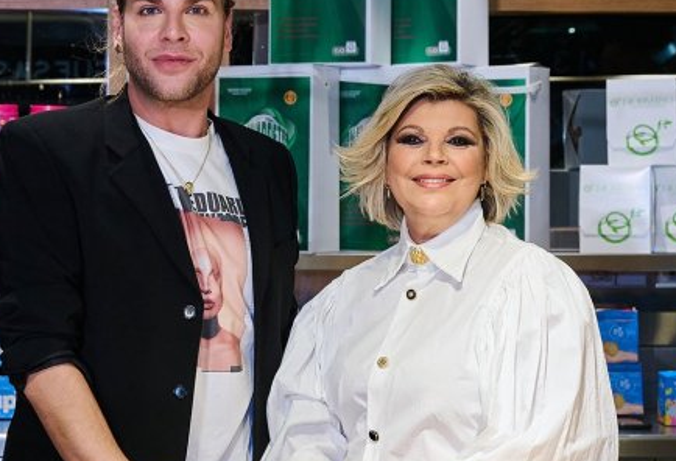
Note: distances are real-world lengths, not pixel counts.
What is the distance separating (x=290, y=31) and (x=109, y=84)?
2.04 feet

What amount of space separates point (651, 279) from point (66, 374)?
8.20 feet

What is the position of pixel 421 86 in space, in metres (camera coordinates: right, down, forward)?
(0.13, -0.23, 2.22)

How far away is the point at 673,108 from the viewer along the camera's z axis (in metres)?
3.80

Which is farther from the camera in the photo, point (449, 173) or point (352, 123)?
point (352, 123)

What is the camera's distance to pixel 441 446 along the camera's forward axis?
6.75ft

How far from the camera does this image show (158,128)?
7.83 feet

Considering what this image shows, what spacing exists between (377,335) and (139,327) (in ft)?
1.27

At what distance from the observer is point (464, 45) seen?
147 inches

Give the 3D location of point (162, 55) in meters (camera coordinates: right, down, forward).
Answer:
(-0.28, -0.28, 2.26)

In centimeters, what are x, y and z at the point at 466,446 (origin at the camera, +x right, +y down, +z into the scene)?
(19, 31, 204)

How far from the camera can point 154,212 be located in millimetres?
2275

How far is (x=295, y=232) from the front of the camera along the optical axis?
2562mm

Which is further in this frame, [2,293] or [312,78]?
[312,78]

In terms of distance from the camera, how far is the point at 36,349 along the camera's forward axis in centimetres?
218

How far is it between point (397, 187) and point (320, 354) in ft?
0.98

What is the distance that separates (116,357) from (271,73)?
1.50 meters

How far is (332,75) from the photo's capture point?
366 centimetres

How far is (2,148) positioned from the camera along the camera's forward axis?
2312 mm

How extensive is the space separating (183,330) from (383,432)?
0.38m
